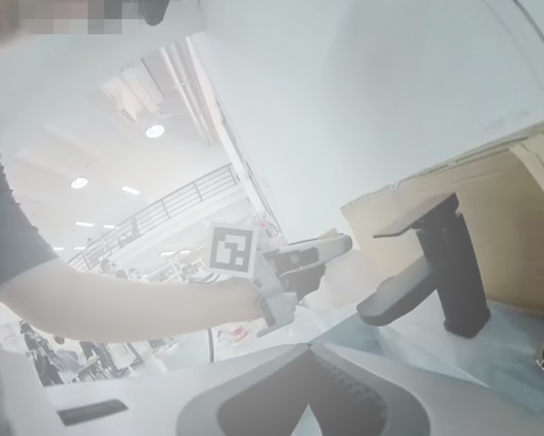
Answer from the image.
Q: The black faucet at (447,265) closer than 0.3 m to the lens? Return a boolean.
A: true
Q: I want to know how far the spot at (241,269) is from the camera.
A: 0.252 m from the camera.
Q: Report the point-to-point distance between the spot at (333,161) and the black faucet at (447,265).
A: About 0.506 m, straight-line.
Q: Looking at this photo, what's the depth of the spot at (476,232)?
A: It's 0.195 m away.
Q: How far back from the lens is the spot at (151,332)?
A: Roughly 0.256 m from the viewpoint.
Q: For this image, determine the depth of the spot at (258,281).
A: Estimated at 0.259 m.
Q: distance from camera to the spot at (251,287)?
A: Its depth is about 0.275 m.
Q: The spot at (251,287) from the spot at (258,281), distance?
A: approx 0.023 m
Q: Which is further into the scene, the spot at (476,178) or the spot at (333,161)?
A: The spot at (333,161), by depth.
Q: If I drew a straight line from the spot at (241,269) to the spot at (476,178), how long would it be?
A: I get 0.313 m.
